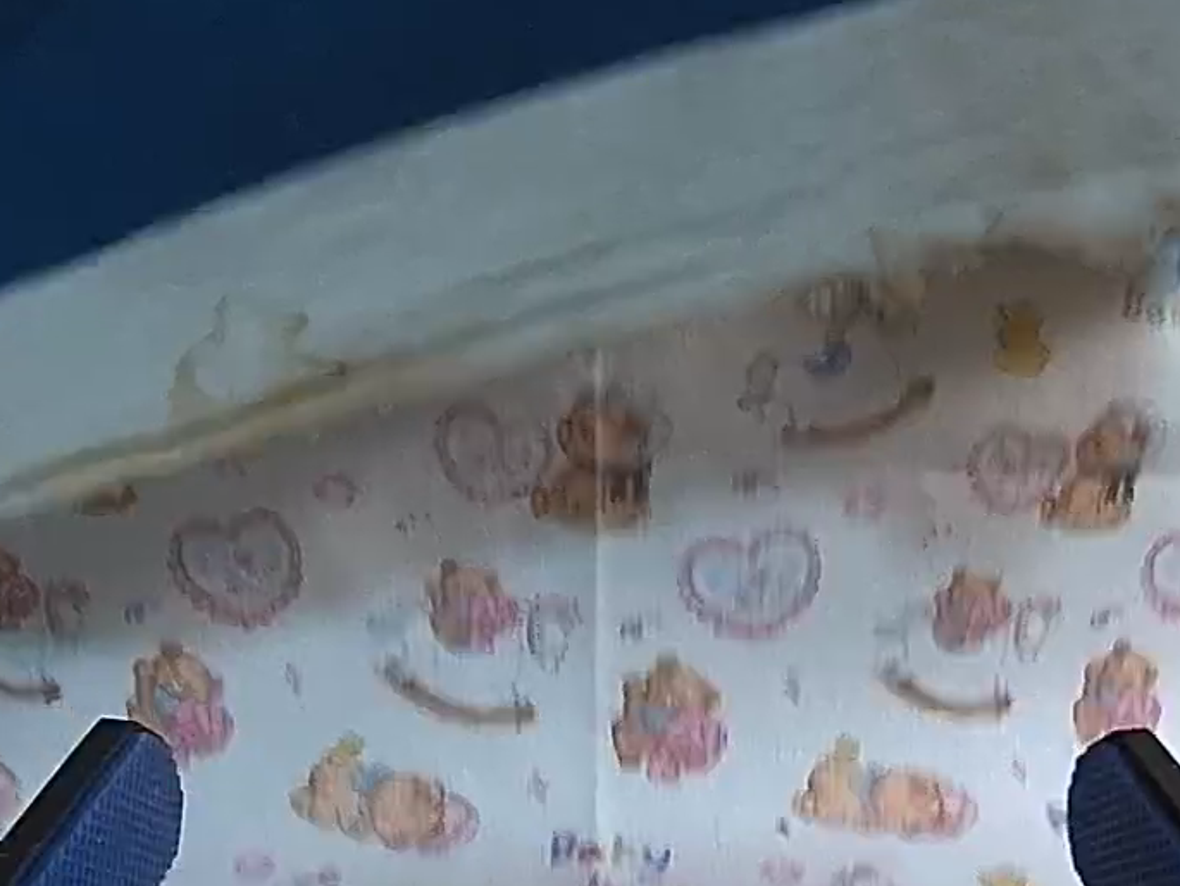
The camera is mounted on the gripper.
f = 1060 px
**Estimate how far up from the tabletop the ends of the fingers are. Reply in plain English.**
To bring its tips level with the tabletop, the hand must descend 0.107m.

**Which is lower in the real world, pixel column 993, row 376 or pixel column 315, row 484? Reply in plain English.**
The one that's lower is pixel column 315, row 484.

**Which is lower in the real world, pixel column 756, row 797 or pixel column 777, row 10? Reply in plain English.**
The one that's lower is pixel column 756, row 797.

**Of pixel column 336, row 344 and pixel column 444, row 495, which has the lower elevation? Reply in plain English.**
Of pixel column 336, row 344 and pixel column 444, row 495, pixel column 444, row 495 is lower.

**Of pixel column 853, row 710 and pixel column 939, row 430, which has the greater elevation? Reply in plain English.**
The one that's higher is pixel column 939, row 430.

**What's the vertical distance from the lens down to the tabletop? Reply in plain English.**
The lens's height over the tabletop is 0.183m.

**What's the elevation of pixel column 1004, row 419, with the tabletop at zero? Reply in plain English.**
Pixel column 1004, row 419 is 0.099m above the tabletop.

